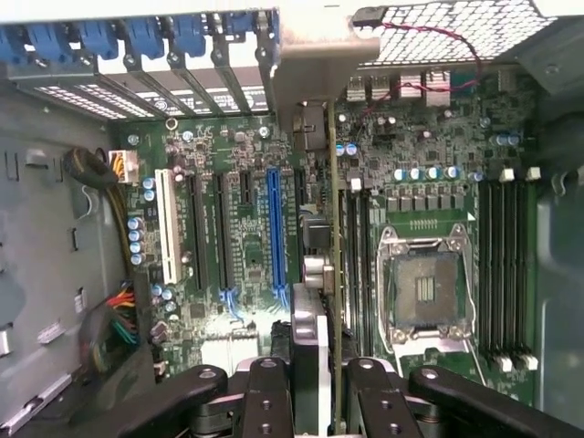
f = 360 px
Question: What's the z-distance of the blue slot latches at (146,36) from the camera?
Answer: Along the camera's viewing axis, the blue slot latches at (146,36) is 5.9 in out.

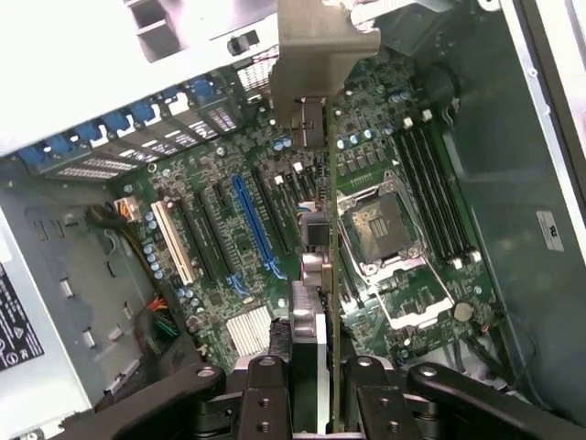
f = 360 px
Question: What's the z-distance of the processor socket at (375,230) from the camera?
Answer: Along the camera's viewing axis, the processor socket at (375,230) is 14.4 in out.

